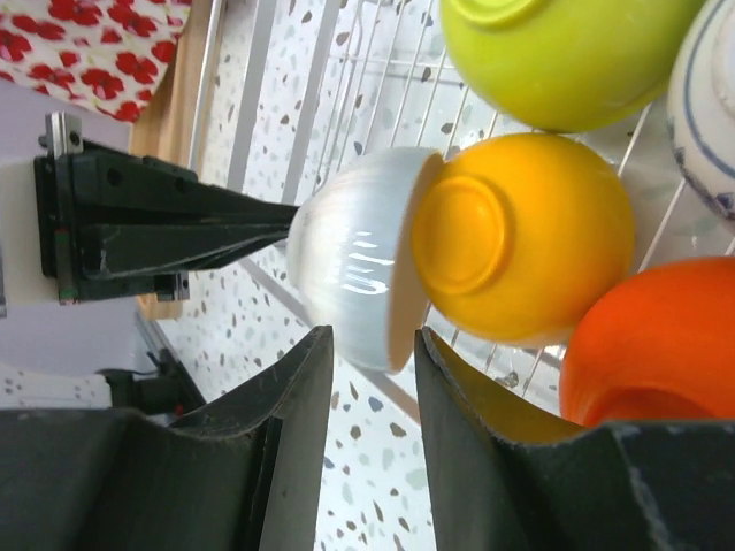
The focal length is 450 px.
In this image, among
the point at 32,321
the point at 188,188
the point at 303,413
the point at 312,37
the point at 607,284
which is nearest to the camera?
the point at 303,413

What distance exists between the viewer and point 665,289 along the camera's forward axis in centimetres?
14.8

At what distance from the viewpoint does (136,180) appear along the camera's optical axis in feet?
0.645

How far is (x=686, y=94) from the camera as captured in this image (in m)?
0.142

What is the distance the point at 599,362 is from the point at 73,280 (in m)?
0.204

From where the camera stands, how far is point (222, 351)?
643mm

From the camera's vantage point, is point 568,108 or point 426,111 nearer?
point 568,108

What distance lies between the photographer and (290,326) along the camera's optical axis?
504 mm

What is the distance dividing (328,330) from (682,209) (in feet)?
0.641

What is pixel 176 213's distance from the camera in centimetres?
21.2

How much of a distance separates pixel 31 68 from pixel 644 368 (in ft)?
2.885

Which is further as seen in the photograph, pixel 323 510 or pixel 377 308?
pixel 323 510

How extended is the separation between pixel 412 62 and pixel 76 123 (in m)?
0.258

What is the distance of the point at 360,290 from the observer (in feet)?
0.603

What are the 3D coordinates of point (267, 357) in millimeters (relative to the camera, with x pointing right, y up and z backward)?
(-120, -98, -544)

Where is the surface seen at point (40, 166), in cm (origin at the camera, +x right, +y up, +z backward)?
(-13.2, 4.4, -18.3)

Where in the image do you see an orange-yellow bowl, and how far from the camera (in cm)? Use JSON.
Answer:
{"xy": [522, 235], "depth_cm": 17.6}

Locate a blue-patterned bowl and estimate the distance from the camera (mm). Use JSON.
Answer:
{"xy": [707, 127], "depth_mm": 134}

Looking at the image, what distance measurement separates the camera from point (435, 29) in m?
0.347
